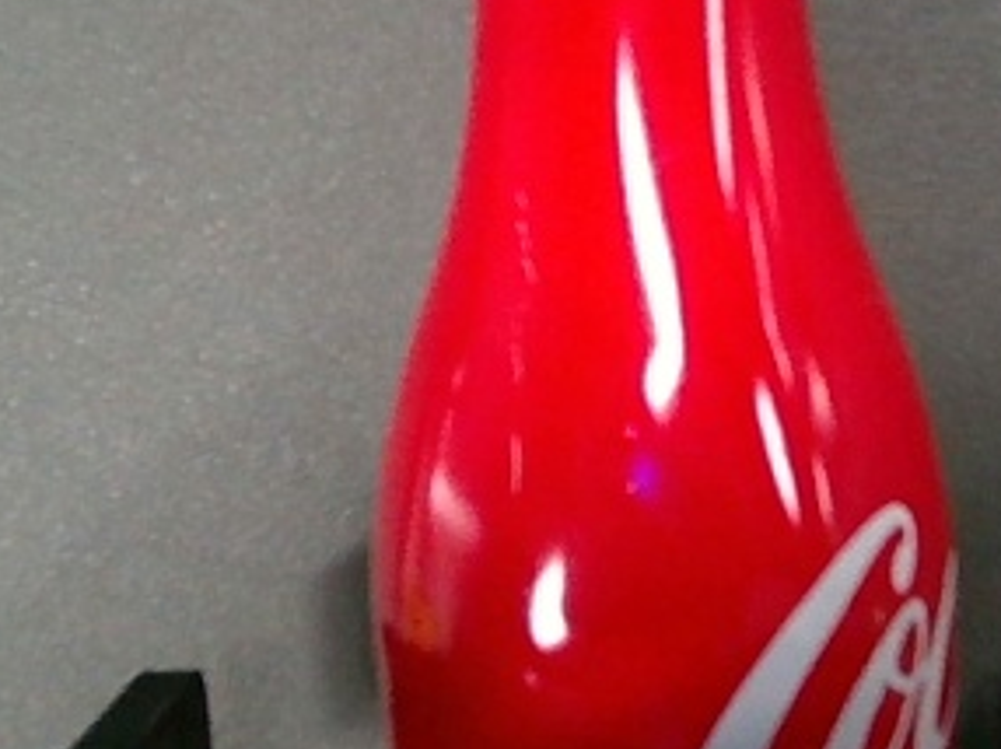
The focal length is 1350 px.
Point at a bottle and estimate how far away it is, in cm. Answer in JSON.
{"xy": [666, 561], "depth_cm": 9.8}
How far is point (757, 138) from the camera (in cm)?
10.3
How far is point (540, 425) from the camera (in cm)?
10.1
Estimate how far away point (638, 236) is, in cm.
10.0
